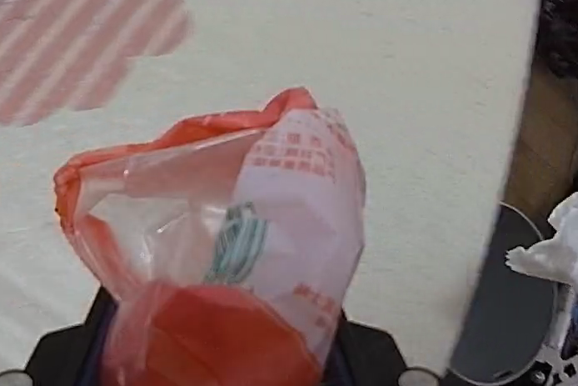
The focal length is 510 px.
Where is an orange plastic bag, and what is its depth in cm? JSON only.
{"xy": [220, 231], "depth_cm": 8.4}
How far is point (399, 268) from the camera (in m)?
0.261
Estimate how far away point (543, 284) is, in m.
0.540
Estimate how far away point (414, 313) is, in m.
0.253
